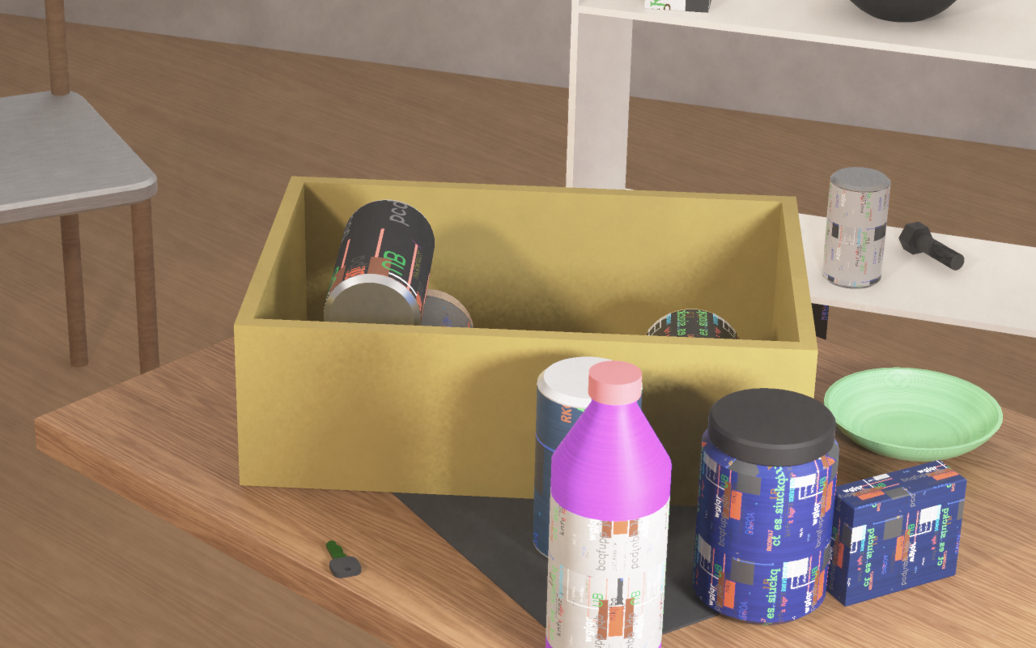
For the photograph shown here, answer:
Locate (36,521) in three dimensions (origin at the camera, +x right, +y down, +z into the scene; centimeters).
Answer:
(-67.9, 27.8, 321.6)

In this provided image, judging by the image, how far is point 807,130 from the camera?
4.677m

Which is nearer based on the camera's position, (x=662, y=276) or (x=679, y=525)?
(x=679, y=525)

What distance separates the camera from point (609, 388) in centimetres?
127.2

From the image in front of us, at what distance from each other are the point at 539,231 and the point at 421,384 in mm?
257

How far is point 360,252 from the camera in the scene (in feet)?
5.102

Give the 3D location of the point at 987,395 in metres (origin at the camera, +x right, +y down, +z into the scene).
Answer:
(0.335, 0.051, 1.629)

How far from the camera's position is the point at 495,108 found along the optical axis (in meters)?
4.759

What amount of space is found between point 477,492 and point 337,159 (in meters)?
2.995

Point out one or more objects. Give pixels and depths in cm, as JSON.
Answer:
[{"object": "can", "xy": [382, 266], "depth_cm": 153.4}, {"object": "bottle", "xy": [608, 522], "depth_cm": 128.6}]

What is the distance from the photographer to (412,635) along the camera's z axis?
4.601ft

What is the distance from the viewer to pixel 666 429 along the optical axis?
59.21 inches

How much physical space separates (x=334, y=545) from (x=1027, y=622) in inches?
17.31

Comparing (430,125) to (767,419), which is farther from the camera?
(430,125)

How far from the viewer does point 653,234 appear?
171.4cm

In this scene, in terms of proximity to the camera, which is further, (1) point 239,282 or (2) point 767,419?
(1) point 239,282

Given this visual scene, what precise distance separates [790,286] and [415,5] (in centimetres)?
342.1

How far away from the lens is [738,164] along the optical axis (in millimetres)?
4499
